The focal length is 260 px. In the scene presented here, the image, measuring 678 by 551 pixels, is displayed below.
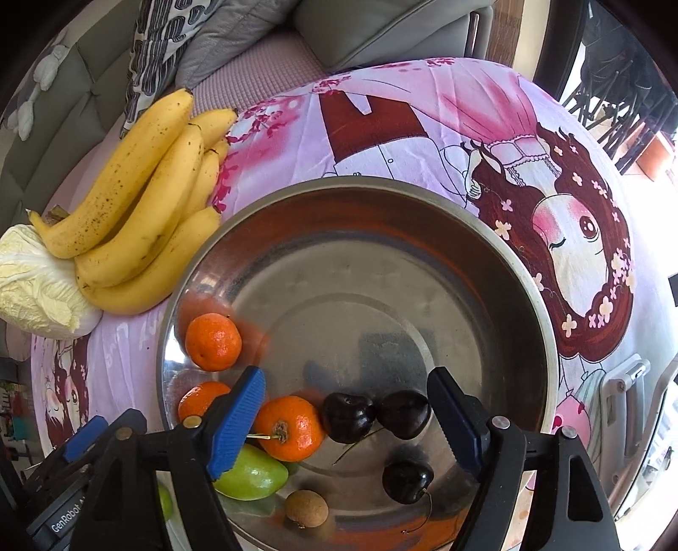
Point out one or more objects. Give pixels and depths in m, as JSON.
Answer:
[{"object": "steel bowl", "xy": [382, 203], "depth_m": 0.139}]

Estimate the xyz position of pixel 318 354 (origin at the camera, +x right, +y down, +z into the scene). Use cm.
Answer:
(-1.5, 3.3, 15.4)

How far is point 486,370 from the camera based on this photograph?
0.13 metres

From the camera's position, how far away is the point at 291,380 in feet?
0.50

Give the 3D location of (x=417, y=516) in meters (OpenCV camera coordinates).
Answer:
(0.045, 0.134, 0.114)

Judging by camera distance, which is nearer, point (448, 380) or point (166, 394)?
point (448, 380)

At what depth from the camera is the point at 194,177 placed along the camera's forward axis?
0.511ft

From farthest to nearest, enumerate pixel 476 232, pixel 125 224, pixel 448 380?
pixel 125 224 > pixel 476 232 > pixel 448 380

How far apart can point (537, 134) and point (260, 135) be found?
26.8 cm

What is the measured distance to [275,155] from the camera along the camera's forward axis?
0.654ft

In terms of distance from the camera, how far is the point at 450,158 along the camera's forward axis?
16.6 cm

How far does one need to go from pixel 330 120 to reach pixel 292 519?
1.021 ft

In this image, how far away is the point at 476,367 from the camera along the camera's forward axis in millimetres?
133

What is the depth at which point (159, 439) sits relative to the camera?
61 mm

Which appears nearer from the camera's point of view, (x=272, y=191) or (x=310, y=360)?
(x=310, y=360)

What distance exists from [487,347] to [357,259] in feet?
0.31

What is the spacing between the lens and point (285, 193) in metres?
0.14

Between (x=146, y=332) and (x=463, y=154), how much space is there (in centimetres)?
30.7
